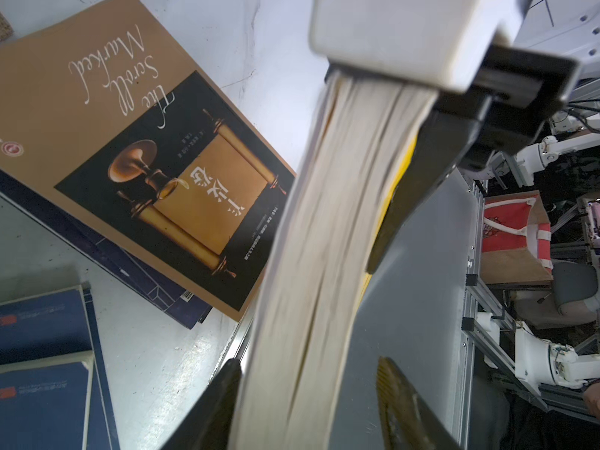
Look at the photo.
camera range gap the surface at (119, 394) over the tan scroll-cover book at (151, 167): 31 mm
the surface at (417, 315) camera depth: 493 mm
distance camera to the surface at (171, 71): 203 mm
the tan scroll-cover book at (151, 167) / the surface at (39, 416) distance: 161 mm
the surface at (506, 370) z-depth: 665 mm
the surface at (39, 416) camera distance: 160 mm
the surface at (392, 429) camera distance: 79 mm
